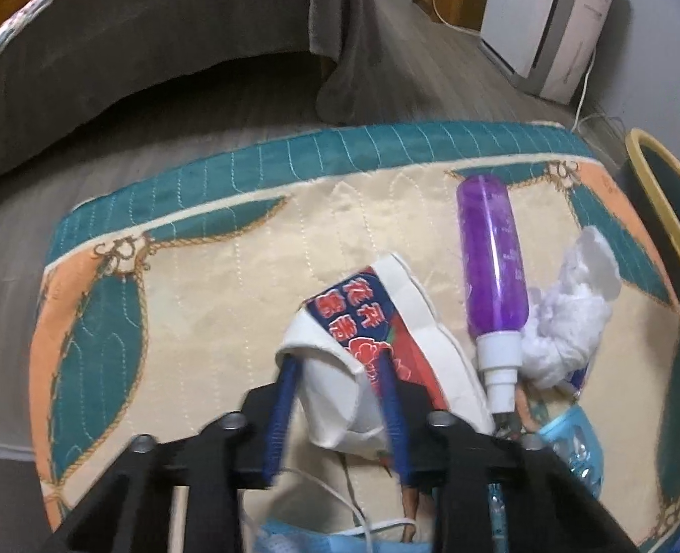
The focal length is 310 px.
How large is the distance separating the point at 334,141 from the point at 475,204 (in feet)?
0.332

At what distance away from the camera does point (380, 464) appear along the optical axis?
0.122 meters

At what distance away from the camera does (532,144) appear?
0.662 feet

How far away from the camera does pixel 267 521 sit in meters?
0.101

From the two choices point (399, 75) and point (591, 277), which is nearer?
point (591, 277)

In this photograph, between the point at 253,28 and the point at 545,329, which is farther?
the point at 253,28

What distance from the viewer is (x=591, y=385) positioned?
0.427 ft

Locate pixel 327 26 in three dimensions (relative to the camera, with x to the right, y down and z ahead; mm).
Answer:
(-21, -424, 400)

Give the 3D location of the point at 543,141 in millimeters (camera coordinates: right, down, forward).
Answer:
(173, -117, 205)

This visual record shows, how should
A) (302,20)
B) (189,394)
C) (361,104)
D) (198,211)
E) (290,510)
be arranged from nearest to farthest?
(290,510) → (189,394) → (198,211) → (302,20) → (361,104)

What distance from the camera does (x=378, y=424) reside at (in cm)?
10.9

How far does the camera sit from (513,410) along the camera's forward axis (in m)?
0.118

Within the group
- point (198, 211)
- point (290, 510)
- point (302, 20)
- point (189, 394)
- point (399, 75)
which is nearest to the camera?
point (290, 510)

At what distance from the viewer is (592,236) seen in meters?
0.115

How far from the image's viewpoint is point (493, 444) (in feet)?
0.221

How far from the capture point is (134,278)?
15.8cm

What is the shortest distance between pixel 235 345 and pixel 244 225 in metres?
0.069

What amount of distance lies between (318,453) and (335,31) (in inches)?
22.99

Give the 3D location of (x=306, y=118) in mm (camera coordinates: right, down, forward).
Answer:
(-70, -332, 589)

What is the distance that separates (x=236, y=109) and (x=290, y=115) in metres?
0.139

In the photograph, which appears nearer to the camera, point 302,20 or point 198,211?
point 198,211

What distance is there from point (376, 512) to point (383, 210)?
0.161 m

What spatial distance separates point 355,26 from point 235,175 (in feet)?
1.535
